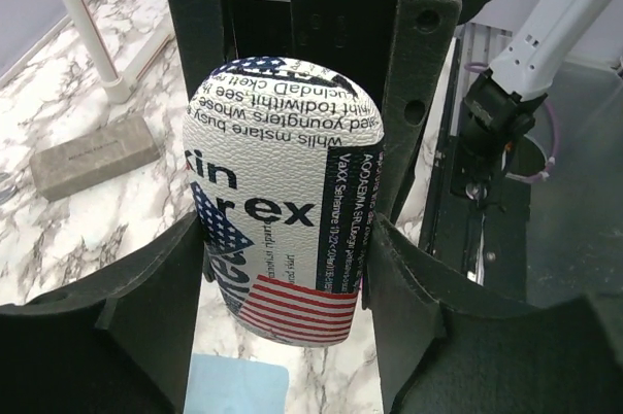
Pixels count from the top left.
Does aligning the hand with the light blue cloth near x=226, y=385 involve moving right?

no

How far in front of the tool tip does the light blue cloth near x=226, y=385 sit along the tool axis, ignoring sideways offset?

about 0.021 metres

